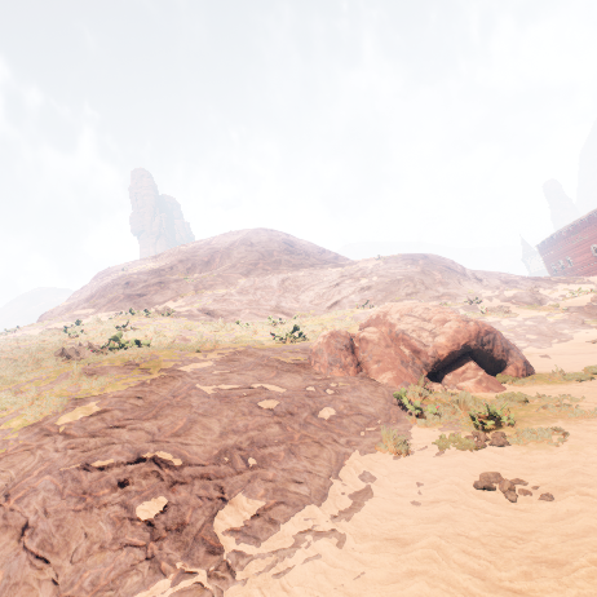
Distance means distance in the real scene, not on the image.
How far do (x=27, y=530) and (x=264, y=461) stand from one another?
10.1ft

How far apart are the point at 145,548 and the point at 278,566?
5.19 ft

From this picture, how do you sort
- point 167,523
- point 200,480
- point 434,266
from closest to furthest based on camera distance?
point 167,523 → point 200,480 → point 434,266

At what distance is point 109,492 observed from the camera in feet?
17.6

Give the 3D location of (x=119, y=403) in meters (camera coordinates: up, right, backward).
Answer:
(-1.92, -3.27, -7.42)

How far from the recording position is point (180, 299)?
31.5 m

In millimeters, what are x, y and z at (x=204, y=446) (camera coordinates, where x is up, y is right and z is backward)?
(-2318, -1478, -6451)

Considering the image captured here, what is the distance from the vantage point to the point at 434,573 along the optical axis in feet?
13.6

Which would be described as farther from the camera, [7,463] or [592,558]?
[7,463]

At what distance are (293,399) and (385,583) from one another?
432 centimetres

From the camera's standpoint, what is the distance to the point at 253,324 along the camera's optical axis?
17.5 metres

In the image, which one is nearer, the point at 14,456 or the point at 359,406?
the point at 14,456

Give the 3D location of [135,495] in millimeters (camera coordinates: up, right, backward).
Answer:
(-2585, -2151, -5371)

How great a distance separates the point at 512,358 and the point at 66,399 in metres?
10.3

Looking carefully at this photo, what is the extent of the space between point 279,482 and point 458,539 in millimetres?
2381

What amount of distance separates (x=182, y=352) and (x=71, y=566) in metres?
6.52

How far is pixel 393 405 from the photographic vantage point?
8765 mm

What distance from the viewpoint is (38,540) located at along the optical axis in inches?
185

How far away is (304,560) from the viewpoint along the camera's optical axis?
4494 millimetres

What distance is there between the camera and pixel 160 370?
925 cm

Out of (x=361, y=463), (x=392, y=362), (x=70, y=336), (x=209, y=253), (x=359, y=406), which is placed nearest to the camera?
(x=361, y=463)

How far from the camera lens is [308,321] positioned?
18410mm

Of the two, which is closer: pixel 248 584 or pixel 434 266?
pixel 248 584
